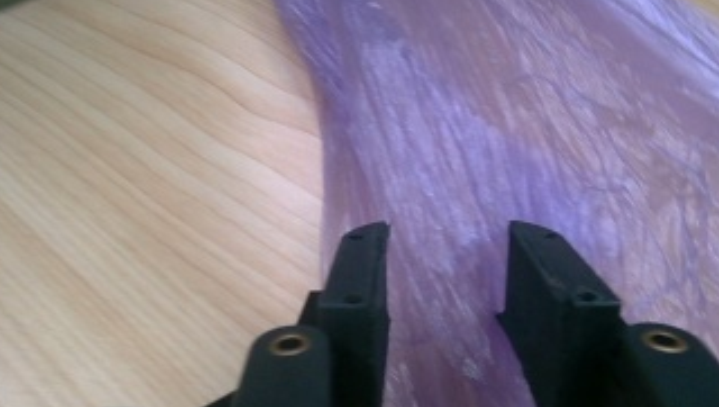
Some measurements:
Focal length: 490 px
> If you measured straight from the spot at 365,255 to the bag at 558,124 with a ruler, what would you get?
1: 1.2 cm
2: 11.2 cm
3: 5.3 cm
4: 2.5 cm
2
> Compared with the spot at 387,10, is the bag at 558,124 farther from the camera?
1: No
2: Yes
1
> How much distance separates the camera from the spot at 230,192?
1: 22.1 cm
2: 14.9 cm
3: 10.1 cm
2
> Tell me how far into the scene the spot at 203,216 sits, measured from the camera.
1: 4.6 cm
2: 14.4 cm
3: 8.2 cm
2
